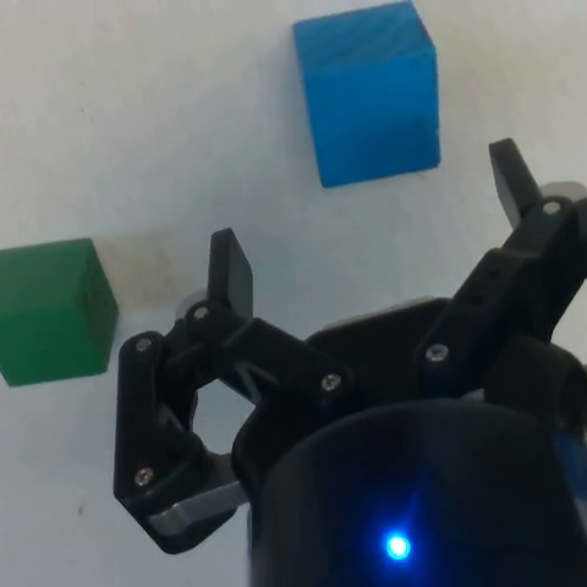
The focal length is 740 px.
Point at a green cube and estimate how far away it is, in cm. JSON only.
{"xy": [44, 312], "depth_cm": 34.0}
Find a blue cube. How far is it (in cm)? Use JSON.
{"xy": [367, 61], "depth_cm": 27.0}
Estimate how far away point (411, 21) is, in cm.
28.6
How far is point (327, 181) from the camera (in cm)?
30.1
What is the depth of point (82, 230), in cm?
37.1
